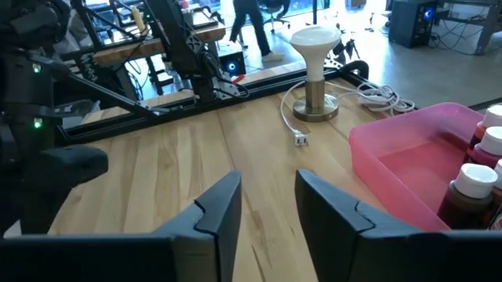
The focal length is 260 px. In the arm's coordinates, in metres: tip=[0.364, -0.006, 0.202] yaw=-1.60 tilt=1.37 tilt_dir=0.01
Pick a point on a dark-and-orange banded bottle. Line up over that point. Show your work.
Dark-and-orange banded bottle: pixel (492, 120)
Where the gripper would land: below the picture
Gap right in the picture: about 0.266 m
Gap up in the picture: about 0.190 m
Picture right, in the arm's axes = (cos(yaw), sin(yaw)) = (cos(-1.60), sin(-1.60)) = (-0.029, -1.000)
Picture up, in the arm's axes = (-sin(yaw), cos(yaw)) = (1.000, -0.029)
Move = gap right * picture right + gap up * picture up = 0.266 * (-0.029, -1.000) + 0.190 * (1.000, -0.029) = (0.182, -0.272) m
Target = tip + move = (0.364, -0.006) + (0.182, -0.272) = (0.546, -0.278) m
Distance to move = sqrt(0.182^2 + (-0.272)^2) = 0.327 m
Lined up before the move (within 0.02 m)? 0.327 >= 0.02, so no
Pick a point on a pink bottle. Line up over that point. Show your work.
Pink bottle: pixel (487, 152)
Where the gripper would land: below the picture
Gap right in the picture: about 0.233 m
Gap up in the picture: about 0.148 m
Picture right, in the arm's axes = (cos(yaw), sin(yaw)) = (cos(-1.60), sin(-1.60)) = (-0.029, -1.000)
Picture up, in the arm's axes = (-sin(yaw), cos(yaw)) = (1.000, -0.029)
Move = gap right * picture right + gap up * picture up = 0.233 * (-0.029, -1.000) + 0.148 * (1.000, -0.029) = (0.141, -0.237) m
Target = tip + move = (0.364, -0.006) + (0.141, -0.237) = (0.505, -0.243) m
Distance to move = sqrt(0.141^2 + (-0.237)^2) = 0.276 m
Lined up before the move (within 0.02 m)? 0.276 >= 0.02, so no
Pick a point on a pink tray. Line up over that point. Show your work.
Pink tray: pixel (409, 146)
Where the gripper would land: below the picture
Gap right in the picture: about 0.212 m
Gap up in the picture: about 0.258 m
Picture right, in the arm's axes = (cos(yaw), sin(yaw)) = (cos(-1.60), sin(-1.60)) = (-0.029, -1.000)
Picture up, in the arm's axes = (-sin(yaw), cos(yaw)) = (1.000, -0.029)
Move = gap right * picture right + gap up * picture up = 0.212 * (-0.029, -1.000) + 0.258 * (1.000, -0.029) = (0.252, -0.219) m
Target = tip + move = (0.364, -0.006) + (0.252, -0.219) = (0.616, -0.225) m
Distance to move = sqrt(0.252^2 + (-0.219)^2) = 0.334 m
Lined up before the move (within 0.02 m)? 0.334 >= 0.02, so no
